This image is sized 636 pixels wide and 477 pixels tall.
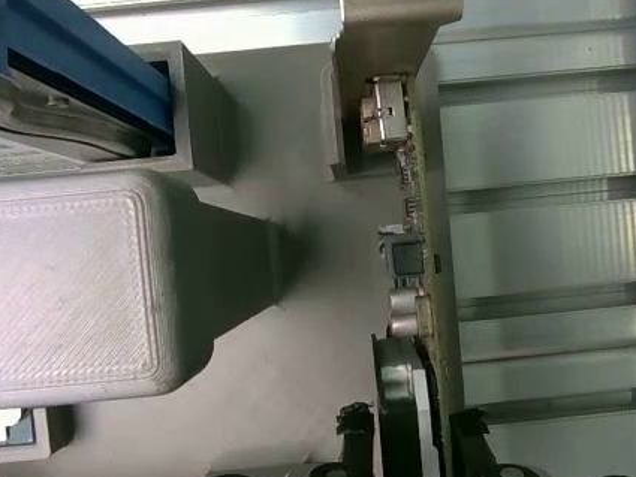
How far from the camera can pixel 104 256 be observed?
0.074 metres

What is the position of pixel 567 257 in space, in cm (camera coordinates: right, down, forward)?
(9.2, 0.7, 20.8)

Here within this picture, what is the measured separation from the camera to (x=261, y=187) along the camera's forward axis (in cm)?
21.5

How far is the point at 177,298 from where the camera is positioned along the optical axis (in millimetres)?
76

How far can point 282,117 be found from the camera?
215 mm

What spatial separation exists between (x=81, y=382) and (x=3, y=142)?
0.303ft

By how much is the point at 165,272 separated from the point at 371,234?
0.465 ft

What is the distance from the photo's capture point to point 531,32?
0.687 feet

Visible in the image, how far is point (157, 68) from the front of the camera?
179 mm

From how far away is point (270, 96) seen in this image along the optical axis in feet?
0.709

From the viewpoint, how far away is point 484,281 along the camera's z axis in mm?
212

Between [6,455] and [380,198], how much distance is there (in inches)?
6.11

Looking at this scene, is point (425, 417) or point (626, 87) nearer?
point (425, 417)

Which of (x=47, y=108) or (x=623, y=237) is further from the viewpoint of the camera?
(x=623, y=237)

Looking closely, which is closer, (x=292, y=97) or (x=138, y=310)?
(x=138, y=310)

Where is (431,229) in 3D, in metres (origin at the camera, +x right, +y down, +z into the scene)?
(0.027, -0.002, 0.136)

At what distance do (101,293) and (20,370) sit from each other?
1.4cm
